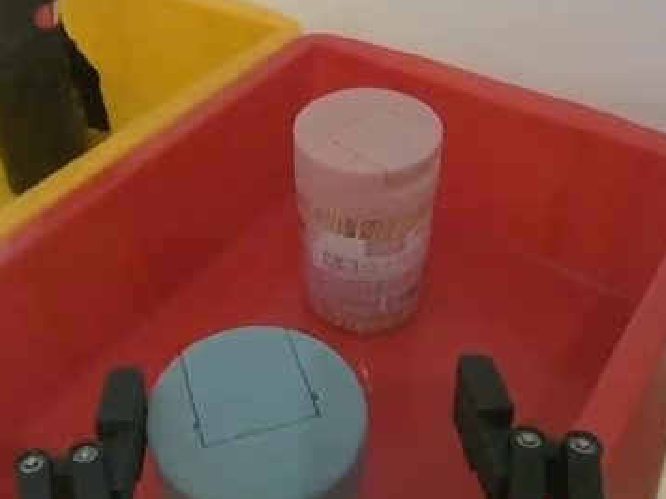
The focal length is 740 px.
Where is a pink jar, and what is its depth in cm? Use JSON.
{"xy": [366, 143], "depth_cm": 23.8}
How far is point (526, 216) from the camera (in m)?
0.30
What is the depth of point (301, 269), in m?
0.31
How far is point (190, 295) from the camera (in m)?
0.30
